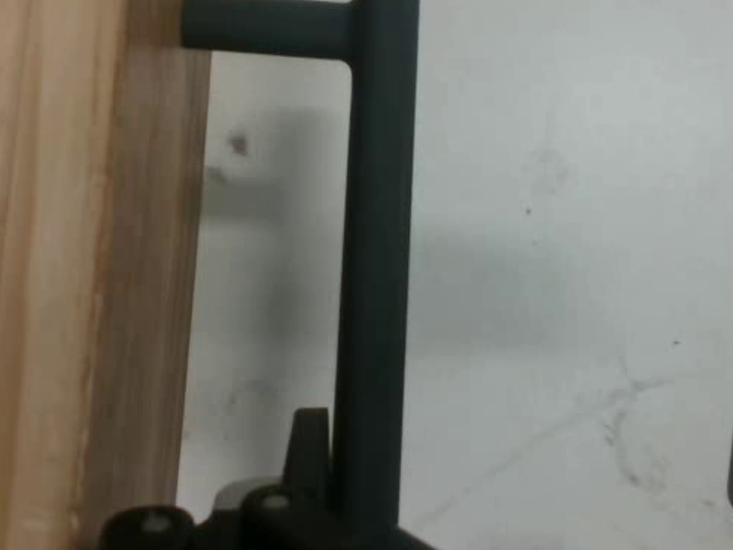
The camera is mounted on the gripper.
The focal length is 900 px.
Camera distance of the spot at pixel 598,20? Answer in a sentence.
Answer:
The spot at pixel 598,20 appears at a camera distance of 11.5 inches.
How much distance separates the camera from the spot at pixel 441,456? Tell me briefly.
Answer:
The spot at pixel 441,456 sits 10.5 inches from the camera.
How far are the spot at pixel 441,456 and the spot at pixel 669,547 from each other? Answer in a sentence.
Answer:
The 3D distance between the spot at pixel 441,456 and the spot at pixel 669,547 comes to 2.8 inches.
Find the depth of the spot at pixel 702,334. Answer in a sentence.
Answer:
Seen from the camera, the spot at pixel 702,334 lies at a depth of 11.0 inches.
Distance, the spot at pixel 651,389 to the spot at pixel 702,334? Answer in a sentence.
Answer:
A straight line from the spot at pixel 651,389 to the spot at pixel 702,334 would be 0.9 inches long.
Say the depth of the spot at pixel 669,547. Tell me briefly.
Answer:
The spot at pixel 669,547 sits 10.5 inches from the camera.
camera to the spot at pixel 443,318 distance pls
Answer in a sentence.
Answer:
From the viewpoint of this photo, the spot at pixel 443,318 is 10.8 inches away.
Let me know the depth of the spot at pixel 651,389. Answer in a sentence.
Answer:
The camera is separated from the spot at pixel 651,389 by 10.8 inches.
